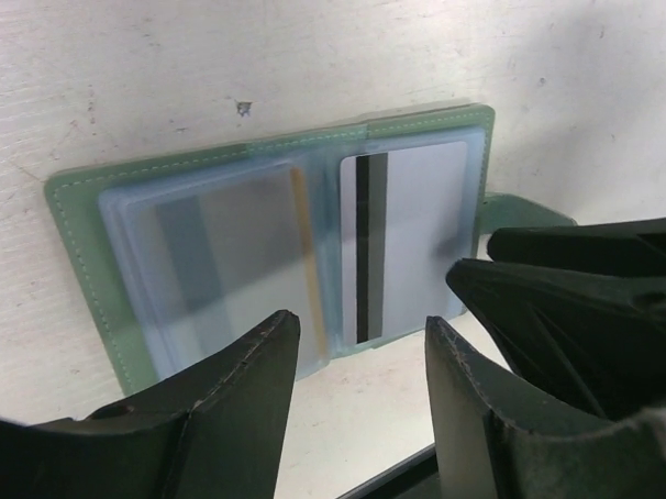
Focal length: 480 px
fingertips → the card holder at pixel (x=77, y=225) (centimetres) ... 9.0
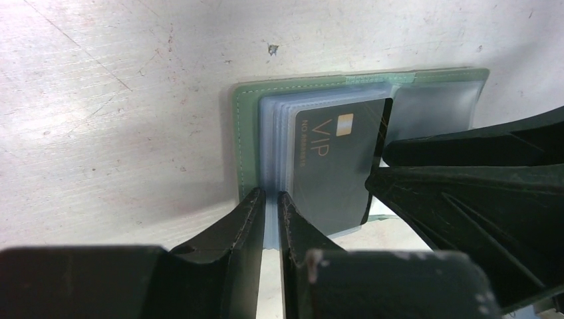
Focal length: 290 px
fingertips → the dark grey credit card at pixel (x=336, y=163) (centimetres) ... 3.8
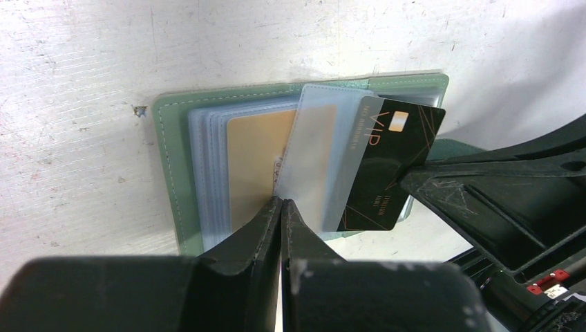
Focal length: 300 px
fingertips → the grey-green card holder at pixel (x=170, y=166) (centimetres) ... 5.5
